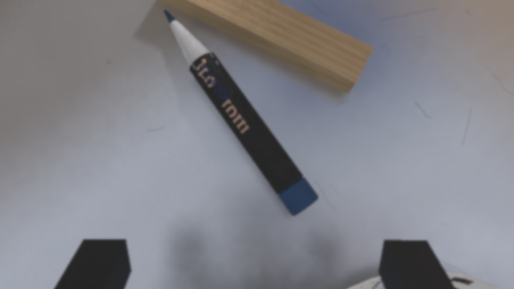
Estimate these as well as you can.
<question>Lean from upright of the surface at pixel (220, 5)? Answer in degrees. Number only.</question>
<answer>90</answer>
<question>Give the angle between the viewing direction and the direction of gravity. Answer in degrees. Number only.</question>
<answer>11</answer>
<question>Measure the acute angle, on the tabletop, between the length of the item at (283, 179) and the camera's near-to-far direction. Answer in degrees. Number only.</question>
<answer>37</answer>
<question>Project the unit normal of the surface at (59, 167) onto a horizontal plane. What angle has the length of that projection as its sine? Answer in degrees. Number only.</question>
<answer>0</answer>
